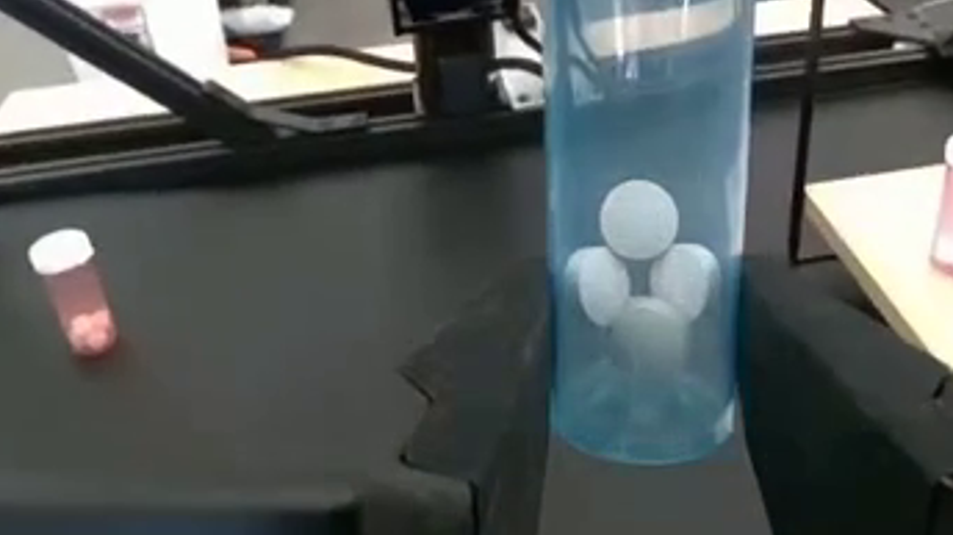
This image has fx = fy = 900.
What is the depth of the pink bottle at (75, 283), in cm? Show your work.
Real size ≈ 6.7 cm
Opposite edges: (52, 234), (107, 352)
Size in the image = √((107 - 52)² + (352 - 234)²) = 130 px
Distance = focal length · real size / size in the image = 900 · 6.7 / 130 = 46.4 cm
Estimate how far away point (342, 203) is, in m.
0.56
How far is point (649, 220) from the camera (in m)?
0.10
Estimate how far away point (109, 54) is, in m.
0.55
